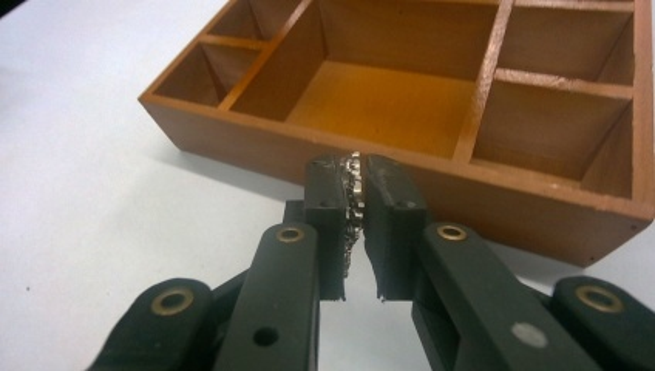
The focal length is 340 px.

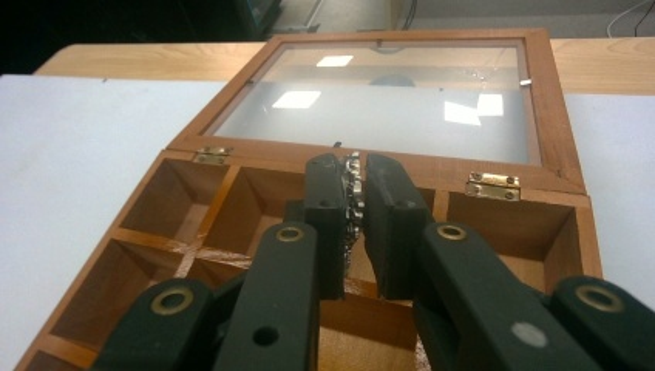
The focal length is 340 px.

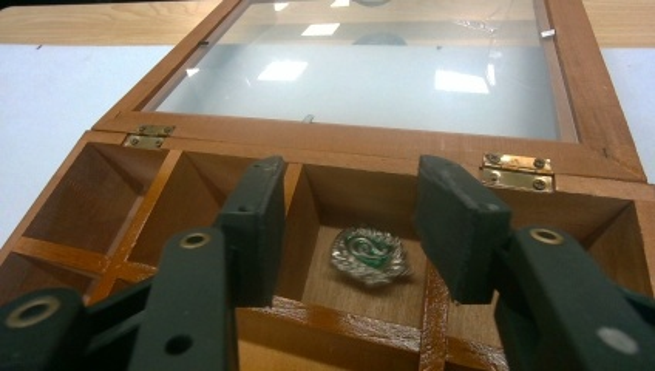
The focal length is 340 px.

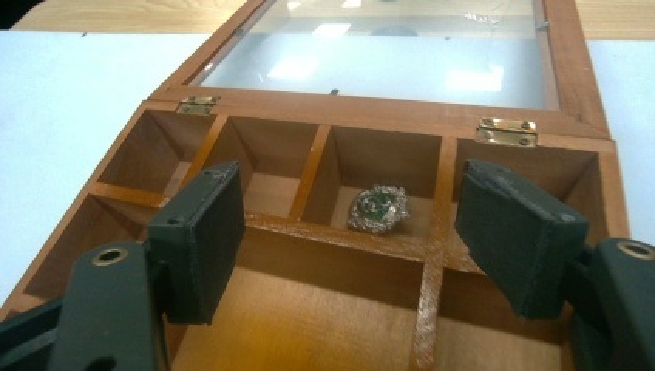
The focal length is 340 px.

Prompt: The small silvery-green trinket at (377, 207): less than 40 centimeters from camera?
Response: yes

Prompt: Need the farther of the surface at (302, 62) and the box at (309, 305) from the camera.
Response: the surface at (302, 62)

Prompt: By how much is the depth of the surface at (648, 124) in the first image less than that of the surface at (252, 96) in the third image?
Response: 10.3 centimeters

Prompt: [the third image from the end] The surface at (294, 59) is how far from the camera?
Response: roughly 34.1 centimeters

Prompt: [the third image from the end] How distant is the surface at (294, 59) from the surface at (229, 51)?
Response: roughly 13.6 centimeters

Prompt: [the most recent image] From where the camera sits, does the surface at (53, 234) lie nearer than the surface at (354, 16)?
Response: yes

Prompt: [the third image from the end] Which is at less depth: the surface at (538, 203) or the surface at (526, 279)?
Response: the surface at (538, 203)

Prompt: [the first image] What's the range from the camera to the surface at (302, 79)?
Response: roughly 24.8 centimeters

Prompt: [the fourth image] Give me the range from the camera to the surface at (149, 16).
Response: roughly 41.5 centimeters

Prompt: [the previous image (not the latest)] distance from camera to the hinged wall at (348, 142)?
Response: roughly 15.1 centimeters

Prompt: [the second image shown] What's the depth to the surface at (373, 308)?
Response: roughly 15.9 centimeters

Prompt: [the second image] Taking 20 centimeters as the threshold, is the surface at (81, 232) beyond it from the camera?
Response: yes

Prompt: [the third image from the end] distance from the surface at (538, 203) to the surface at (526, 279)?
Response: roughly 5.3 centimeters

